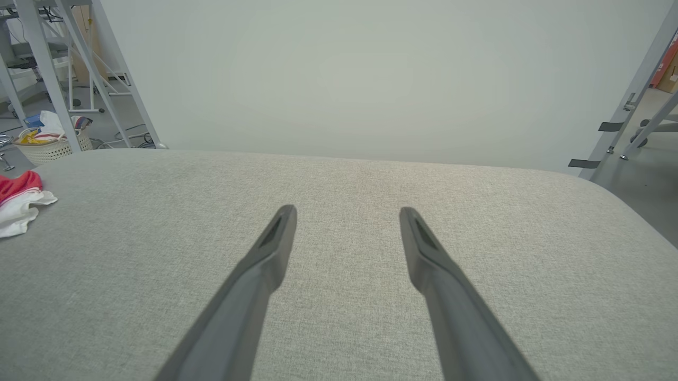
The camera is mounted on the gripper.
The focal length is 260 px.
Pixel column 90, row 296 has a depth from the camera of 23.9cm.
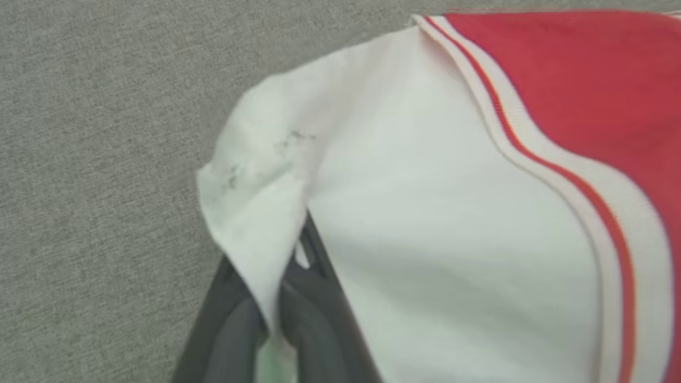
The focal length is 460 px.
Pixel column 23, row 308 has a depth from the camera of 13.4cm.
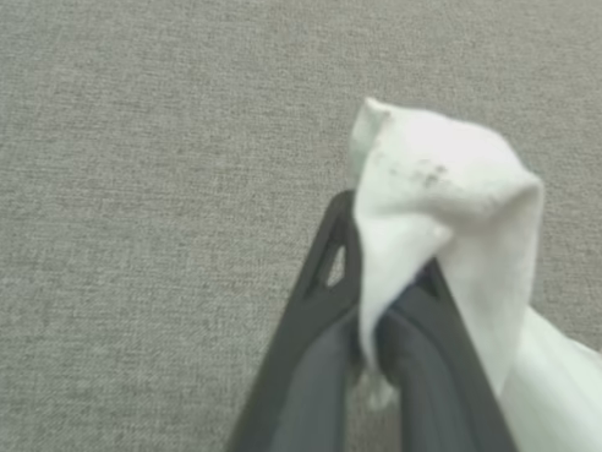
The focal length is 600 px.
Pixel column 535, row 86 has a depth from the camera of 26.2cm.
